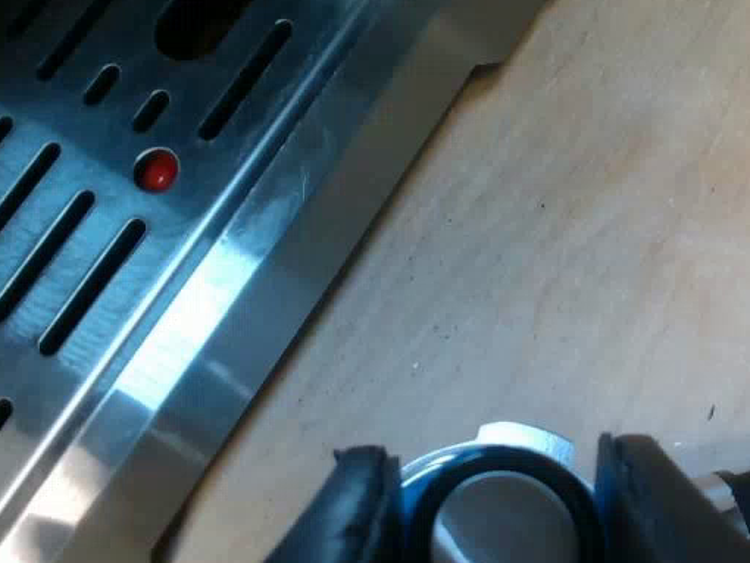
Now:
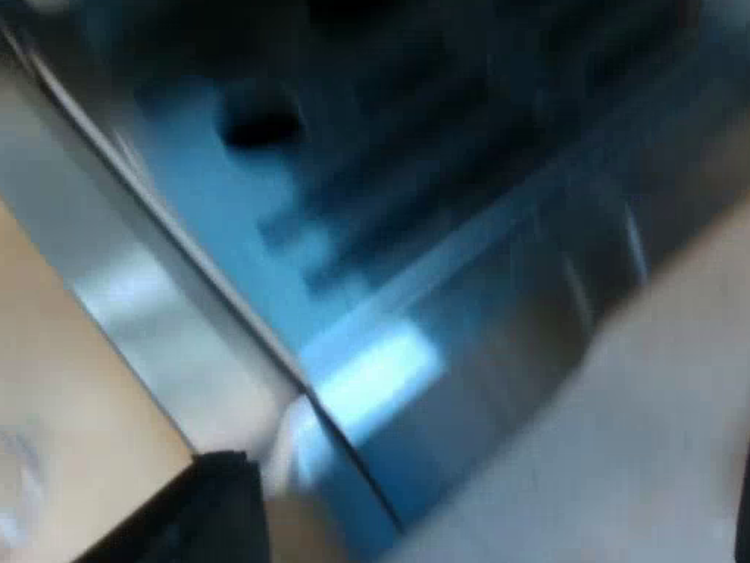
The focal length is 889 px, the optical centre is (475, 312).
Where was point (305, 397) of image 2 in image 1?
out of view
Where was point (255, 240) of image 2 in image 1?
out of view
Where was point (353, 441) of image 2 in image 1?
out of view
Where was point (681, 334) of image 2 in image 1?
[271, 487]
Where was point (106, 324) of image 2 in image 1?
out of view
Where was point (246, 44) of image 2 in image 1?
out of view
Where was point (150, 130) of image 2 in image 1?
out of view
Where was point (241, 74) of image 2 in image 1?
out of view
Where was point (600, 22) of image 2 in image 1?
[47, 265]
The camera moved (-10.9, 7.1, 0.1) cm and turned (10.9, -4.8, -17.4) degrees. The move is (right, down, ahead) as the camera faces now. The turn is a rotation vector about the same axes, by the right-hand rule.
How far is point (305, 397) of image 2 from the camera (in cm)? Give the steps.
Match in image 1: out of view, so can't triangulate
Depth by eye ≈ 16.9 cm
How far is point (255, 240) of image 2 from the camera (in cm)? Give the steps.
Match in image 1: out of view, so can't triangulate
Depth by eye ≈ 18.5 cm
